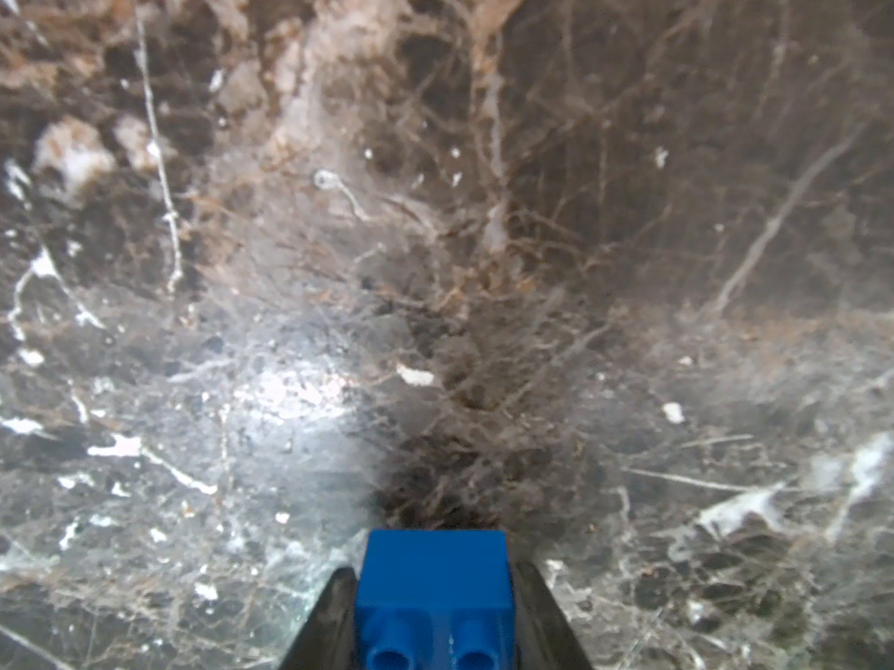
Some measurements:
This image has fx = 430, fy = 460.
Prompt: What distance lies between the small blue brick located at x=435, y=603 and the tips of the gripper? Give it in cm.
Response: About 1.2 centimetres

